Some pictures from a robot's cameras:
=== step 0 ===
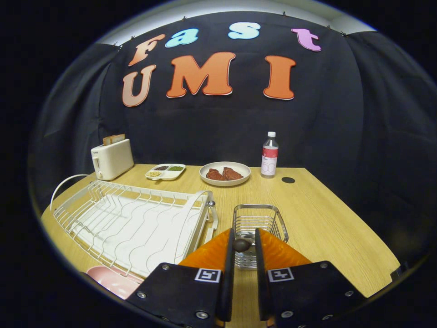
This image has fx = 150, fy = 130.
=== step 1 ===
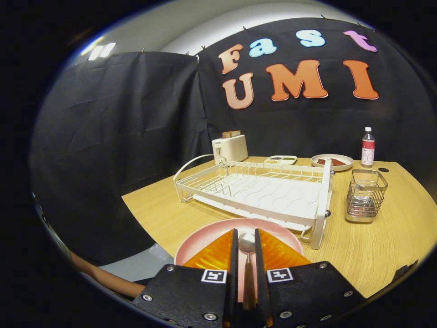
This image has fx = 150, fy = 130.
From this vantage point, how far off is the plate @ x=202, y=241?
Its depth is about 8.7 inches.
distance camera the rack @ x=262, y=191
The rack @ x=262, y=191 sits about 15.8 inches away.
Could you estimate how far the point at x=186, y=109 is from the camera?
The camera is 45.4 inches from the point at x=186, y=109.
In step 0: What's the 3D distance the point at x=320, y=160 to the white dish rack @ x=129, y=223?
About 33.1 inches apart.
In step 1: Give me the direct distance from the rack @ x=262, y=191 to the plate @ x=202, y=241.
Straight line: 9.7 inches.
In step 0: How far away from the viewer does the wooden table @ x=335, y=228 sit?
I'd say 9.0 inches.
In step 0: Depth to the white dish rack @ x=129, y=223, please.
It's about 10.9 inches away.
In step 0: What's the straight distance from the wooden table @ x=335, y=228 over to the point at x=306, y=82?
Looks like 28.3 inches.
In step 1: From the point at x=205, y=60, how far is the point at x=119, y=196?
Roughly 60.0 inches.
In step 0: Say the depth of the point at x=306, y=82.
Maybe 20.9 inches.
